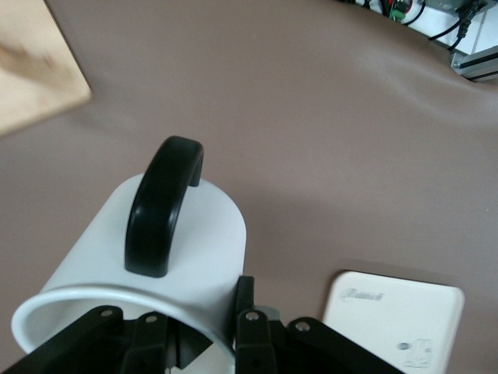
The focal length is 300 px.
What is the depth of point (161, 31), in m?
0.442
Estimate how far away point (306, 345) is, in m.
0.102
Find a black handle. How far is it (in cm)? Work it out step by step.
Pixel: (175, 167)
Edge pixels: (137, 273), (185, 138)
Apparent size = √((185 - 137)² + (273 - 138)²) = 143 px
True size ≈ 5.7 cm
Distance = focal length × true size / apparent size = 300 × 5.7 / 143 = 12.0 cm
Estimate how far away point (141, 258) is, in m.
0.110
